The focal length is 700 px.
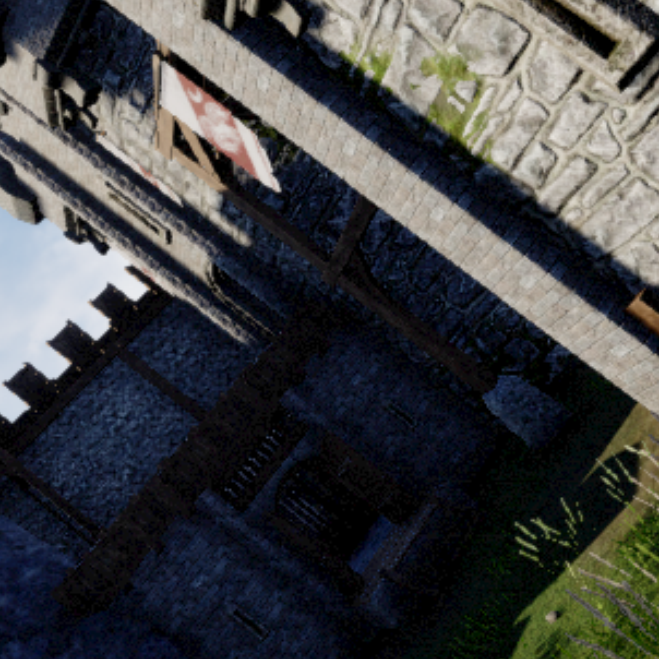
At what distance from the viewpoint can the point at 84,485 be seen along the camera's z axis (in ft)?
68.4

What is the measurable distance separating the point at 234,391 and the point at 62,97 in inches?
343

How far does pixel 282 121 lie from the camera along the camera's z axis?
10.3 meters

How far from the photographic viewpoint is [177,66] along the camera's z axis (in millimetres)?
12517

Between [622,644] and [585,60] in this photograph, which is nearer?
[622,644]

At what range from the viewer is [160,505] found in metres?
14.5

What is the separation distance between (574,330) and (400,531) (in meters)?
7.17

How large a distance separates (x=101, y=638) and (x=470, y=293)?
1075cm

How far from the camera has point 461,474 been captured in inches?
651

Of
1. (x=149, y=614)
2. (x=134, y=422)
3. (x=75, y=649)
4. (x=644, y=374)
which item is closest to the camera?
(x=644, y=374)

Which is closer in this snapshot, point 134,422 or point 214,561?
point 214,561

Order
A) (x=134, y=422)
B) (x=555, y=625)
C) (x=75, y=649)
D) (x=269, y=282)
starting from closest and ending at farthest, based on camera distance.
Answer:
(x=555, y=625)
(x=75, y=649)
(x=269, y=282)
(x=134, y=422)

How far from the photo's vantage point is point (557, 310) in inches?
381

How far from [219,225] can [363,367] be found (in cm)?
532

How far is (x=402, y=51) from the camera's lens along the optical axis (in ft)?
29.4

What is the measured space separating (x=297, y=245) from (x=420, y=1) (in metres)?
6.31

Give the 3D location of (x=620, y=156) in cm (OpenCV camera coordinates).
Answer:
(319, -186, 823)

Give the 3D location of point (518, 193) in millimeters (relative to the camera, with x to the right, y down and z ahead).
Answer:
(2382, -1688, 9388)

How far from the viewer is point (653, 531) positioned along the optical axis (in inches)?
309

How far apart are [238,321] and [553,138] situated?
13633 millimetres

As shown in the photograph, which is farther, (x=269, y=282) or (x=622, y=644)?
(x=269, y=282)

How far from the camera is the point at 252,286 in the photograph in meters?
18.4

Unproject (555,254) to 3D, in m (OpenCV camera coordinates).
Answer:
(2.90, -0.92, 9.46)
